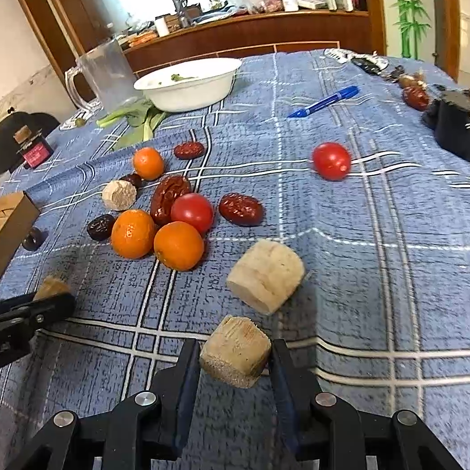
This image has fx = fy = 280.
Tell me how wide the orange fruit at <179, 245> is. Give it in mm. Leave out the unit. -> 30
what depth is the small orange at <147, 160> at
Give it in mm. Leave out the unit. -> 233
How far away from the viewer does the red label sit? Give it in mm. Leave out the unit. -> 401
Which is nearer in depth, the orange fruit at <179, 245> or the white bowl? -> orange fruit
